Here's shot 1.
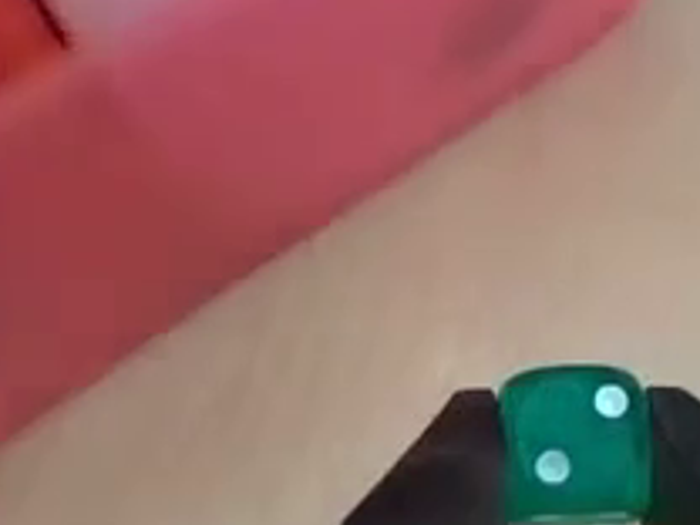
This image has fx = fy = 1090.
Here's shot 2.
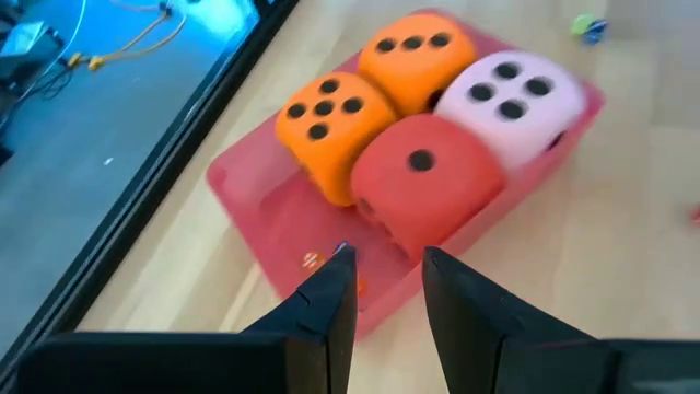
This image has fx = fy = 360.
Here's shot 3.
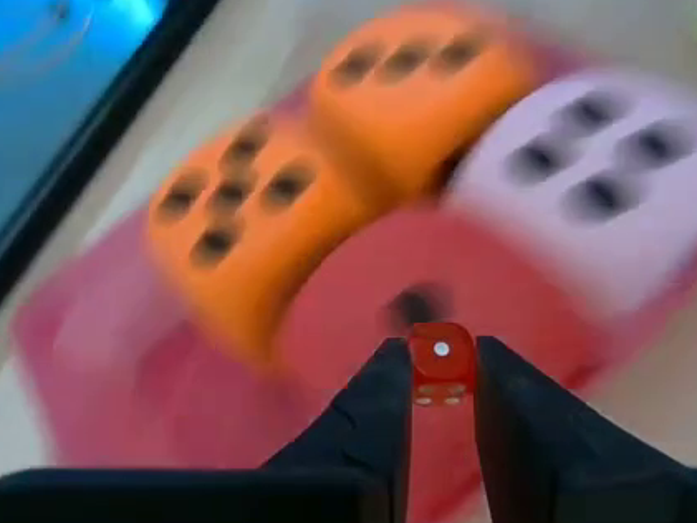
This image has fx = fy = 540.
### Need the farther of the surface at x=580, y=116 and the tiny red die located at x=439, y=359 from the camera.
the surface at x=580, y=116

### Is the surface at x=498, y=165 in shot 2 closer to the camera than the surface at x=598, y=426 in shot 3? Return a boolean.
false

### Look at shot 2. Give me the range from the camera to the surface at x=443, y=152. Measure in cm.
23.7 centimeters

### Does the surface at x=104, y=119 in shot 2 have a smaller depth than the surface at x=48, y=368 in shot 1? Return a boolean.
false

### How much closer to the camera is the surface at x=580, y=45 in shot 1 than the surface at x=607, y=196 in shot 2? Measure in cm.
11.0 centimeters

